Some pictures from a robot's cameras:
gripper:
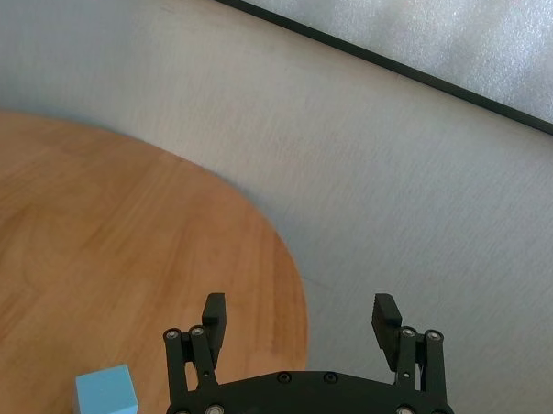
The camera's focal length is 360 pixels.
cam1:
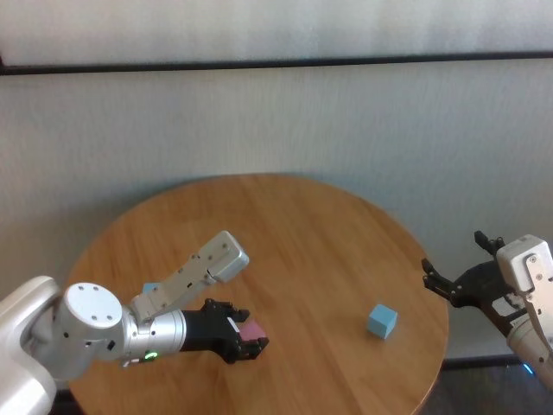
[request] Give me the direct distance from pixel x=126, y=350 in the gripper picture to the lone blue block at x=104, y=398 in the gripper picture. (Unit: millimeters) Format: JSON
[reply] {"result_mm": 65}
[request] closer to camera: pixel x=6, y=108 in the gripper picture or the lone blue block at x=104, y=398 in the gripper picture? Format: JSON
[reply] {"result": "lone blue block at x=104, y=398 in the gripper picture"}
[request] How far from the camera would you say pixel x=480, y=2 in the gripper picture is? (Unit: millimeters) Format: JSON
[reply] {"result_mm": 399}
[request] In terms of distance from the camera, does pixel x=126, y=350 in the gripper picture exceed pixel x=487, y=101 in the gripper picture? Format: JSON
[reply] {"result": false}
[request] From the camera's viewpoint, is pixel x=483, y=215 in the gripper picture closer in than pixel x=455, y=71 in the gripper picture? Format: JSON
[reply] {"result": false}
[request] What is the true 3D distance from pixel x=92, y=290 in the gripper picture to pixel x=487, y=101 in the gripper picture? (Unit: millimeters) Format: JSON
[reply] {"result_mm": 475}
